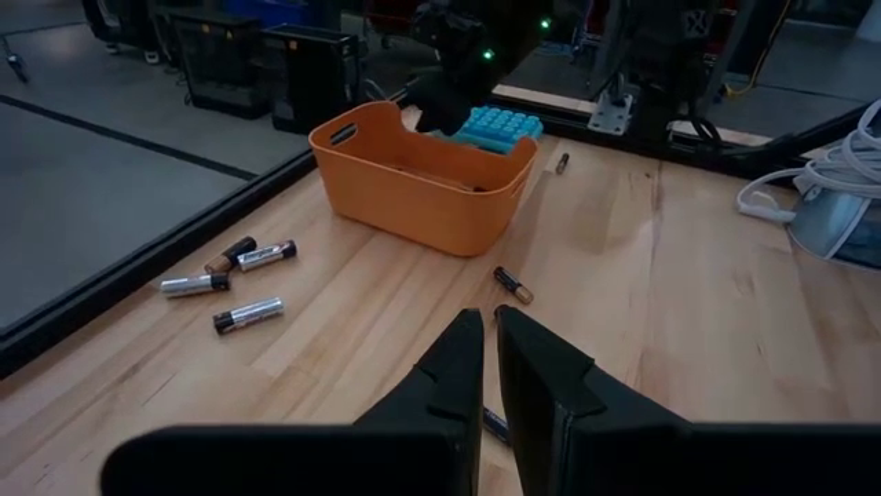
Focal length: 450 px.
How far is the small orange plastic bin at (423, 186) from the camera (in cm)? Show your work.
Actual span: about 19.3 cm
Opposite edges: (314, 151), (518, 203)
Span in the image = sqrt((518 - 314)^2 + (203 - 151)^2) = 211 px
Distance = focal length * actual span / span in the image = 450 * 19.3 / 211 = 41.2 cm
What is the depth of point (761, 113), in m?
3.016
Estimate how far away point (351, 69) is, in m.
2.302
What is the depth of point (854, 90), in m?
3.532
